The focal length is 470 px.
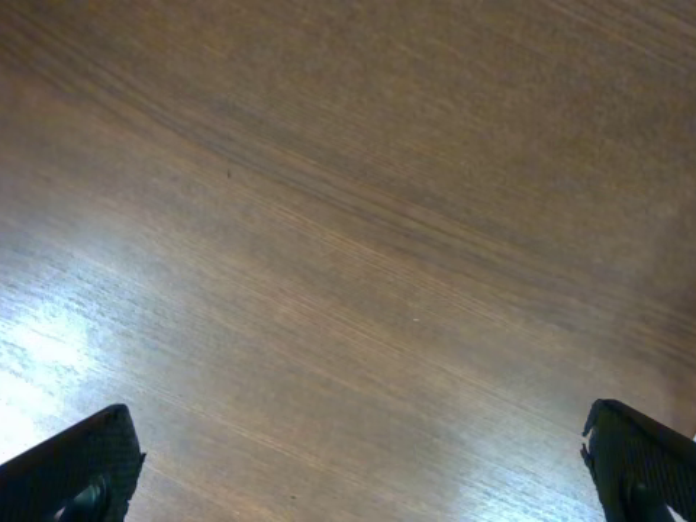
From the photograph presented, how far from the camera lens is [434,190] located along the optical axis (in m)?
0.299

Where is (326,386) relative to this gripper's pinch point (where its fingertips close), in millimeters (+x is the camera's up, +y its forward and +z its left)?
(-54, 236, 17)

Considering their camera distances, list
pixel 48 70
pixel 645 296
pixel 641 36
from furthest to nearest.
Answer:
pixel 48 70
pixel 645 296
pixel 641 36

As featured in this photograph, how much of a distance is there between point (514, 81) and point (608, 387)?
20.7cm

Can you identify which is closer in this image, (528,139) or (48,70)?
(528,139)

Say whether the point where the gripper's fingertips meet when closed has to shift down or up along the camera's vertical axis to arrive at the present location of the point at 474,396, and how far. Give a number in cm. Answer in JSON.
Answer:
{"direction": "down", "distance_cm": 5.9}

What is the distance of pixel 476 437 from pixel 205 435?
19.7cm

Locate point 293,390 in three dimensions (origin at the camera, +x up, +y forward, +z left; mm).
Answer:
(-92, 335, 38)

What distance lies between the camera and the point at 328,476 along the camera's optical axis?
0.343 meters

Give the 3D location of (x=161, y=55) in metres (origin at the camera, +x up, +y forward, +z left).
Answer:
(0.133, 0.308, 0.120)

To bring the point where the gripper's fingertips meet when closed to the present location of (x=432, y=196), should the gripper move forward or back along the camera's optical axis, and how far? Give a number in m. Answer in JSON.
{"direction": "forward", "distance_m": 0.204}

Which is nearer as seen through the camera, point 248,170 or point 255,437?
point 248,170

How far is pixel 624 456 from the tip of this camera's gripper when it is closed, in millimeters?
48

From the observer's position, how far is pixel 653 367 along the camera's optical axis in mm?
298

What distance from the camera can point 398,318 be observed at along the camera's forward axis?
0.316 meters

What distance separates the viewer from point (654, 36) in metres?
0.266

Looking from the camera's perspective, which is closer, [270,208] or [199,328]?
[270,208]

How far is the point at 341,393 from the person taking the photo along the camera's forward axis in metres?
0.330

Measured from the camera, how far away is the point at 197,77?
1.008 ft

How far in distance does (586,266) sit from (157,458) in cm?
33.7

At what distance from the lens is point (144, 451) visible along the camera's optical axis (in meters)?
0.360

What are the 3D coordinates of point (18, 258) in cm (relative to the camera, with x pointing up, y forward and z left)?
(0.2, 34.7, 23.8)

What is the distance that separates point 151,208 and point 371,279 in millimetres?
158

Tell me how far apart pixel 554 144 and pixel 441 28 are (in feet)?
0.324

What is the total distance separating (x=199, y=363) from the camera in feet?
1.120

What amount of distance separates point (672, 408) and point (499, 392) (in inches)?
4.46

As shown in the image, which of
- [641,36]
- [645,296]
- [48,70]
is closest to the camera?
[641,36]
